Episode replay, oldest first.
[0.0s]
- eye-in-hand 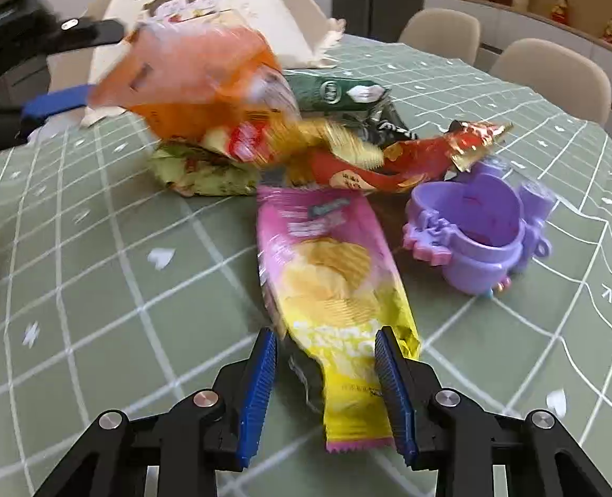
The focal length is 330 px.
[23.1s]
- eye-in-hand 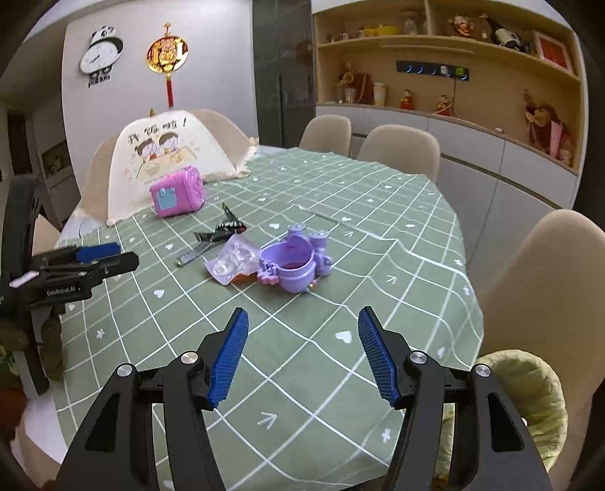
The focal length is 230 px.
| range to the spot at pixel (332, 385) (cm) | 16.2 |
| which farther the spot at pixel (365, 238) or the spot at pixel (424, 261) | spot at pixel (365, 238) |
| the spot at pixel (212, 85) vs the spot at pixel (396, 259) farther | spot at pixel (212, 85) |
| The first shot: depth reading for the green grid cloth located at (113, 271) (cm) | 16.8 |
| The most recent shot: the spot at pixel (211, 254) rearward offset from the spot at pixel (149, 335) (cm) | 11.0 |
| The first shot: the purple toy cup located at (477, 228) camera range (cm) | 15.1 |
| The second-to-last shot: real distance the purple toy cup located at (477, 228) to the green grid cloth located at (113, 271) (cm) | 20.3 |
